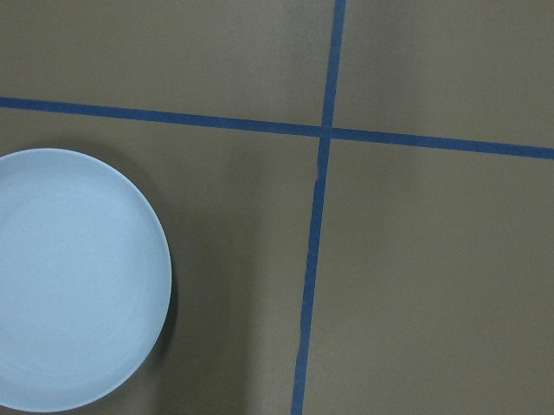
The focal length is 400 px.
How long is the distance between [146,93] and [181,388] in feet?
0.916

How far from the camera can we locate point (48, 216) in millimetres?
376

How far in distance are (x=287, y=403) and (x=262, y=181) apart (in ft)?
0.670

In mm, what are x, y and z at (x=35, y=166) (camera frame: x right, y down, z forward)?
(-221, -36, 365)

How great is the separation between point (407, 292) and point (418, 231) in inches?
2.24

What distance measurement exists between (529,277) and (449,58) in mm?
214

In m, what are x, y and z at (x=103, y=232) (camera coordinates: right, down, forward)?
(-0.163, 0.024, 0.374)

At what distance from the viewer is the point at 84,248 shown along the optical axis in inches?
14.75

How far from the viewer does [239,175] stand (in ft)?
1.231

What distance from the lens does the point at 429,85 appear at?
37.1 centimetres

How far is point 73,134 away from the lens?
38.5cm

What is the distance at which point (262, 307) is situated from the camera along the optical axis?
369 millimetres

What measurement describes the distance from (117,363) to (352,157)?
0.284 metres

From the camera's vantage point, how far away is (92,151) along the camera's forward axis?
38.4 centimetres

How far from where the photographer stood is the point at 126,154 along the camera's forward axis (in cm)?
38.2

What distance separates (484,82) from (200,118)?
26.6 centimetres

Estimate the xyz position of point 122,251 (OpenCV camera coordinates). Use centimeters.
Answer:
(-14.5, 4.2, 37.2)

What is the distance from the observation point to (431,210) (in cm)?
36.6
